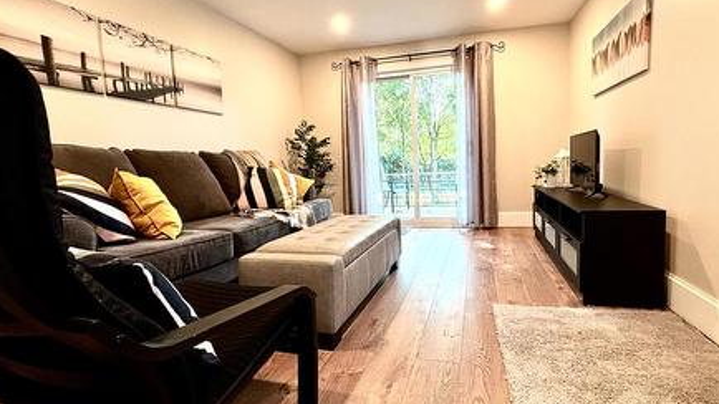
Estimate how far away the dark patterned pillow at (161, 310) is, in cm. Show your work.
Edge pixels: (89, 265), (218, 360)
Real size ≈ 31.7 cm
Size in the image = √((218 - 89)² + (360 - 265)²) = 160 px
Focal length ≈ 350 px
Depth = focal length · real size / size in the image = 350 · 31.7 / 160 = 69.3 cm
